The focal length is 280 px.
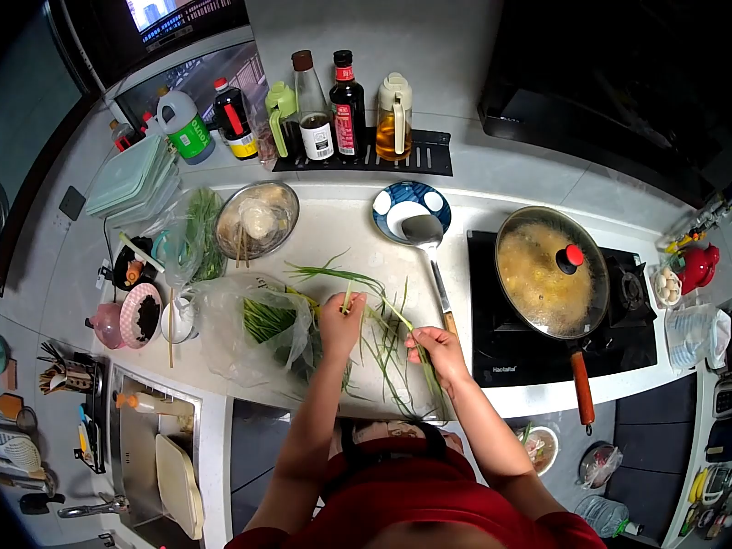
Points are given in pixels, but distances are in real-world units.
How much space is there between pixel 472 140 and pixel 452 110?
10.3 cm

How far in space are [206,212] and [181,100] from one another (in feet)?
1.158

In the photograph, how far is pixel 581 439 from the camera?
3.936 ft

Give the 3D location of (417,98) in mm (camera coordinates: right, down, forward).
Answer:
(104, -367, 498)

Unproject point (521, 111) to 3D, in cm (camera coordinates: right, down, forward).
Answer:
(38.0, -40.5, 53.3)

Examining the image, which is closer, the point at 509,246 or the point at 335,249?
the point at 509,246

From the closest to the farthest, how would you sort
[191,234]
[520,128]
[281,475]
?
[281,475] → [520,128] → [191,234]

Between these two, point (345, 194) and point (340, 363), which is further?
point (345, 194)

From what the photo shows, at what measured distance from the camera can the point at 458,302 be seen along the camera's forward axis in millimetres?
694

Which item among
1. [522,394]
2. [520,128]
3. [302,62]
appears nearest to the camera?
[302,62]

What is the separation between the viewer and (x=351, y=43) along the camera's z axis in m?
0.383

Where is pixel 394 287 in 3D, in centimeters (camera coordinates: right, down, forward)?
(7.2, 3.2, 71.7)

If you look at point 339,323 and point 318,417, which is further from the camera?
point 339,323

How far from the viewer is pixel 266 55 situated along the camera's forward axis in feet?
1.296

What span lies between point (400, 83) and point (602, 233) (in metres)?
0.882

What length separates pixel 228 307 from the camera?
2.046ft

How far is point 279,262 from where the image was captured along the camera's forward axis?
2.494 feet

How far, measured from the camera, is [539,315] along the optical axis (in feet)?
1.593

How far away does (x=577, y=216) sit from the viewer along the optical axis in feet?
2.413

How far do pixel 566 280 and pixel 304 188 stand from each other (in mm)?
744

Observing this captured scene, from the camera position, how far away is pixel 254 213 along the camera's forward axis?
75.6cm

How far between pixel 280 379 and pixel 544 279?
57.9cm

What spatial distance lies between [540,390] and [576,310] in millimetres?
256
